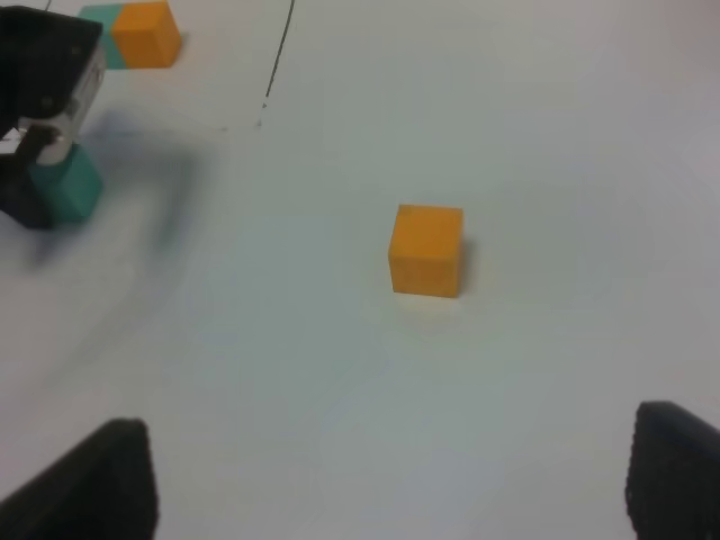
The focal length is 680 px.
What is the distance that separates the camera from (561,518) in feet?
1.097

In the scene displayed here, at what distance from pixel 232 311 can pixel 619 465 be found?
0.779 ft

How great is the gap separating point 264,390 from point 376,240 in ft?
0.416

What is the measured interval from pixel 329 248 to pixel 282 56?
0.730 feet

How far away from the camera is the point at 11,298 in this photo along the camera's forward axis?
0.454 metres

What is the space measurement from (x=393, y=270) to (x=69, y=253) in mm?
230

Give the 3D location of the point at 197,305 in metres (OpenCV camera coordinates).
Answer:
(-0.105, 0.022, 0.435)

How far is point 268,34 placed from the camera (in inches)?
24.19

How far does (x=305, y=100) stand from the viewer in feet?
1.811

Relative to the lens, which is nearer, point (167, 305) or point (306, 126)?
point (167, 305)

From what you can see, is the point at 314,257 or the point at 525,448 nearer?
the point at 525,448

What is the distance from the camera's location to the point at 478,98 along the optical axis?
1.751ft

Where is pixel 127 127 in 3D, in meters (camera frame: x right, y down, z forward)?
(-0.188, -0.115, 0.553)

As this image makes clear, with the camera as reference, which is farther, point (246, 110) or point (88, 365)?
point (246, 110)

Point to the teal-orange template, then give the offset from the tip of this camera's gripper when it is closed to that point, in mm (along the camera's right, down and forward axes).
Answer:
(133, 34), offset (-191, -225, 450)

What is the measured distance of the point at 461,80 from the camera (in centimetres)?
54.9

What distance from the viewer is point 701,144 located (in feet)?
1.575

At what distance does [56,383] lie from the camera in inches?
16.14
